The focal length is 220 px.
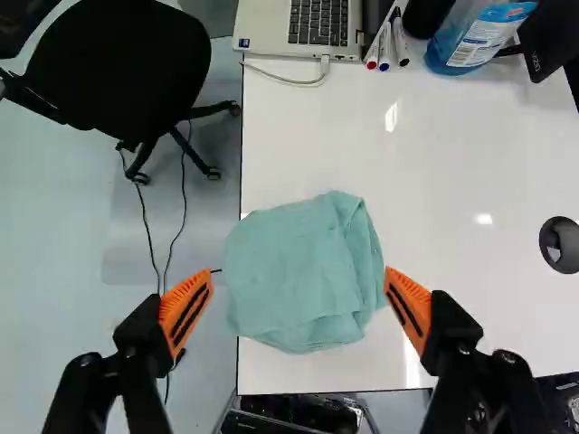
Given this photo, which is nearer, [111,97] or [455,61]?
[455,61]

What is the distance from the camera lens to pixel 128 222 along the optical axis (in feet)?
3.693

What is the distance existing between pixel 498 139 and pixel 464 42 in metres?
0.162

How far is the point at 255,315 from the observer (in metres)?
0.284

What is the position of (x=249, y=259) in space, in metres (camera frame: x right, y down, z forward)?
(-0.067, 0.047, 0.301)

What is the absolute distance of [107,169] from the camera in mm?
1179

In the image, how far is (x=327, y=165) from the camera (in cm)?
34.6

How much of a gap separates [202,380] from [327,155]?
115.7 cm

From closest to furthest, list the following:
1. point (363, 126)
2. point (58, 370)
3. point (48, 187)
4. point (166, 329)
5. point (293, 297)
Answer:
1. point (166, 329)
2. point (293, 297)
3. point (363, 126)
4. point (58, 370)
5. point (48, 187)

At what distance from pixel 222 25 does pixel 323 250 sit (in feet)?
5.290

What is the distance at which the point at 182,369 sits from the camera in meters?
1.002

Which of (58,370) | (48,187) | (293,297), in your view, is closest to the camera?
(293,297)

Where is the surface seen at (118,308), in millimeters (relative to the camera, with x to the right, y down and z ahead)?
(-882, 413, 1055)

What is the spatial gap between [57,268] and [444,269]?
1.657 meters

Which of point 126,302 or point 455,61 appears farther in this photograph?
point 126,302

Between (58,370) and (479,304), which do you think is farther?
(58,370)

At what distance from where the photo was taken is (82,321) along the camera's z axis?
104.8 centimetres

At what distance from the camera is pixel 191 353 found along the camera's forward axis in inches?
39.88

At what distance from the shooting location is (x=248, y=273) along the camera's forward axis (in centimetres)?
29.5

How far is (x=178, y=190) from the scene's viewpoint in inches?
45.33

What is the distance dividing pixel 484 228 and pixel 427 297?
0.953 feet

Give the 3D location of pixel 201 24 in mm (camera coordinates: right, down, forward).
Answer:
(-309, -643, 684)

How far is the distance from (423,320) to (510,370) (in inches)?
1.52
